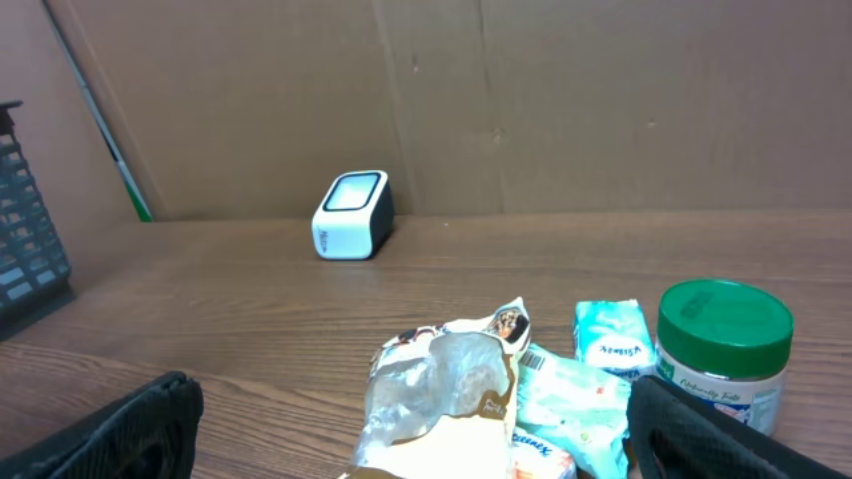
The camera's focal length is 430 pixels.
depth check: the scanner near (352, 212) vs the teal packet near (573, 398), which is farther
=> The scanner
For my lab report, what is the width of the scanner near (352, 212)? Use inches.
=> 4.5 in
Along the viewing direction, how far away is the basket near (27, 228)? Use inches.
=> 22.6 in
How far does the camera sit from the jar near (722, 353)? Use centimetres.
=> 23.1 cm
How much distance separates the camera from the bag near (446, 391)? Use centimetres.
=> 28.9 cm
